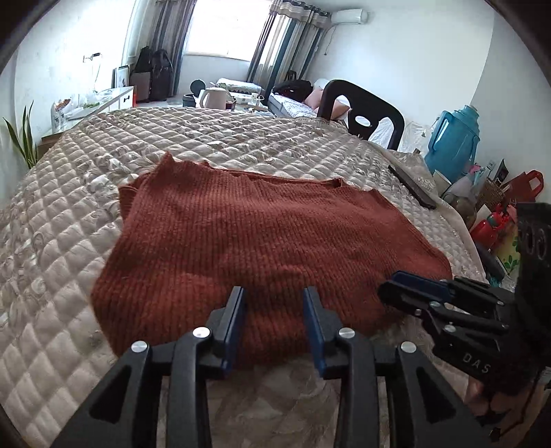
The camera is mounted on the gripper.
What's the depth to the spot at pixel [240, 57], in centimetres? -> about 287.5 cm
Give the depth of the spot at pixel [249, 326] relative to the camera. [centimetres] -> about 11.3 cm
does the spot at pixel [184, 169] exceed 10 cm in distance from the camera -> yes
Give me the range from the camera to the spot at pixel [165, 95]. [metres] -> about 2.764 m
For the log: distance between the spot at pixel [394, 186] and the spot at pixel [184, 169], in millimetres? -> about 410 mm
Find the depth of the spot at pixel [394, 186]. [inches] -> about 15.6 in
